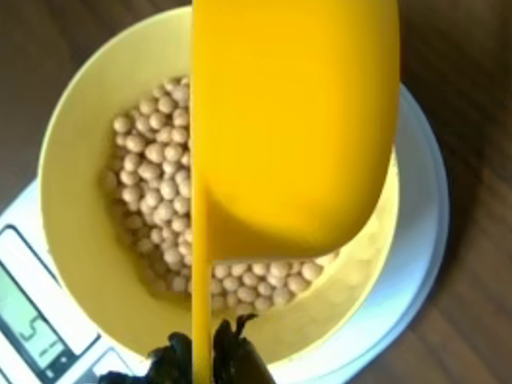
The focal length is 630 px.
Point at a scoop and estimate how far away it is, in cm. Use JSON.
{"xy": [295, 32], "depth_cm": 8.5}
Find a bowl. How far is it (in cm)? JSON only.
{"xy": [136, 313], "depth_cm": 22.2}
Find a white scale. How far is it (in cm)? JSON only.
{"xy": [41, 348], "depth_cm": 28.7}
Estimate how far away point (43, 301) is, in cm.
28.3
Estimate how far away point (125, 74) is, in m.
0.227
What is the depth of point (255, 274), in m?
0.232
